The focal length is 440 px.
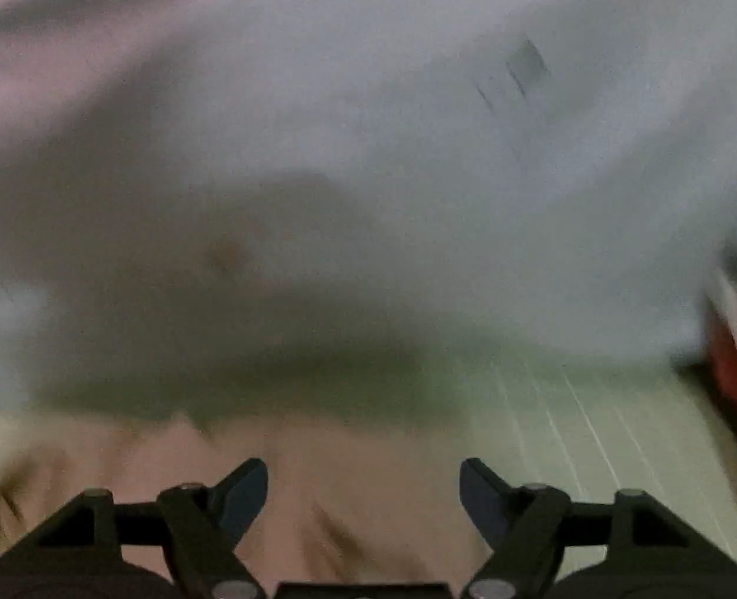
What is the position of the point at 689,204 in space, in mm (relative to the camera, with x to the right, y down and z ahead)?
(275, -93, 299)

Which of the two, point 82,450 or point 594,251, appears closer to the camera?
point 594,251

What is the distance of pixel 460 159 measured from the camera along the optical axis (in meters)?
0.295

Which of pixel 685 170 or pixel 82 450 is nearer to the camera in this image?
pixel 685 170

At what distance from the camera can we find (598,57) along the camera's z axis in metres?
0.256

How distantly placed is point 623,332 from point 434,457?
0.223m

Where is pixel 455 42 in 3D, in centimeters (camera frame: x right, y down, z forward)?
(5.9, -18.1, 26.4)

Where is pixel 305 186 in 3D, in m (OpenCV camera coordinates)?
(-0.045, -0.081, 0.305)

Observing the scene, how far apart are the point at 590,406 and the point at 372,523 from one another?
10.12 inches

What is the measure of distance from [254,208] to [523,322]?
23.7cm

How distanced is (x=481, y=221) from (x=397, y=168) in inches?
2.81

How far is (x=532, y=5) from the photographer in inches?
9.78

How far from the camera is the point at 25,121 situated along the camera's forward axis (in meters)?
0.295

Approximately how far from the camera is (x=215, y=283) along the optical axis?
0.337 metres

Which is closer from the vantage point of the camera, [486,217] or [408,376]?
[486,217]

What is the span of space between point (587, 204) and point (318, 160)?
20.3cm

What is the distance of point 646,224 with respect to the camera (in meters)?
0.309

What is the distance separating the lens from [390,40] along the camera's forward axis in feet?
0.876

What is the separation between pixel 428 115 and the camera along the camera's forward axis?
0.284 meters

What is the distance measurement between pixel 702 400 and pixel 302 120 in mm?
488

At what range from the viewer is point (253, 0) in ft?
0.858
